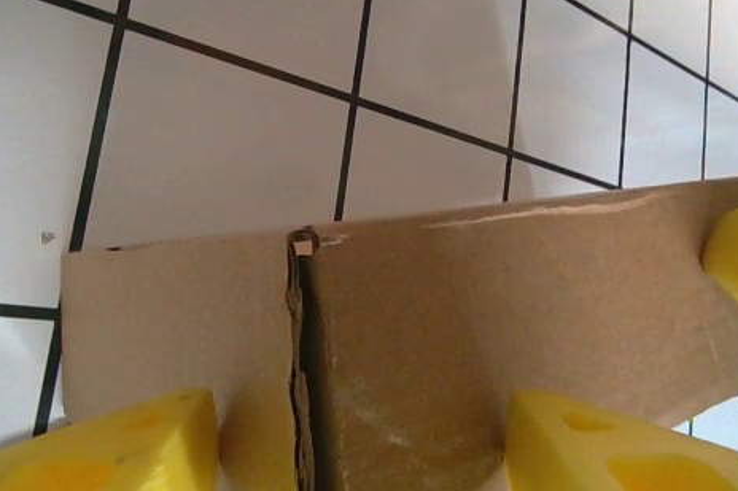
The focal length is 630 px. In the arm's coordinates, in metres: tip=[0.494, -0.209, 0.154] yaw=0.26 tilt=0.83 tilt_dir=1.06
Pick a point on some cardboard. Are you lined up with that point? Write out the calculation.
Cardboard: pixel (481, 345)
Where the gripper would land if lowered vertically: (359, 418)
Offset right in the picture ≈ 0.012 m
Offset up in the picture ≈ 0.011 m
Picture right, in the arm's axes = (cos(yaw), sin(yaw)) = (cos(0.26), sin(0.26)) = (0.966, 0.257)
Picture up, in the arm's axes = (-sin(yaw), cos(yaw)) = (-0.257, 0.966)
Move = offset right × picture right + offset up × picture up = 0.012 × (0.966, 0.257) + 0.011 × (-0.257, 0.966) = (0.009, 0.014) m
Goal = tip + move = (0.494, -0.209) + (0.009, 0.014) = (0.503, -0.195) m
Distance to move = √(0.009² + 0.014²) = 0.017 m
Lined up (within 0.02 m)? 0.017 < 0.02, so yes
